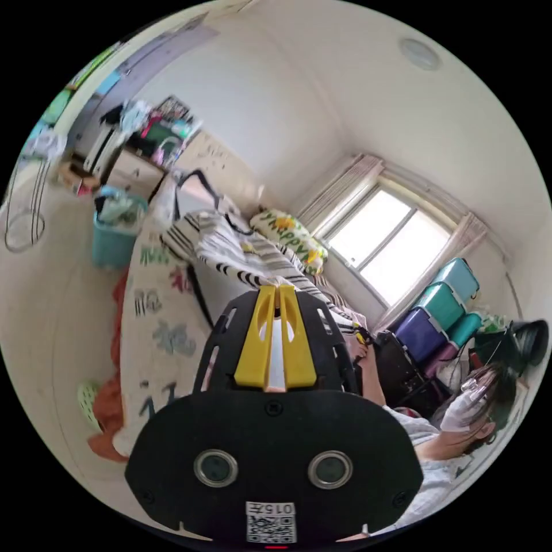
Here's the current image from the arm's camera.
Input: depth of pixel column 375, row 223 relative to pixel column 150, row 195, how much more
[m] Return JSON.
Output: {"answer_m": 0.99}
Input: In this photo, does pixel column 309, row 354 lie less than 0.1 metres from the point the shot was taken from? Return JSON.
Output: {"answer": true}
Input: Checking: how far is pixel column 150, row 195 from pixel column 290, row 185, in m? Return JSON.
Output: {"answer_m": 2.13}
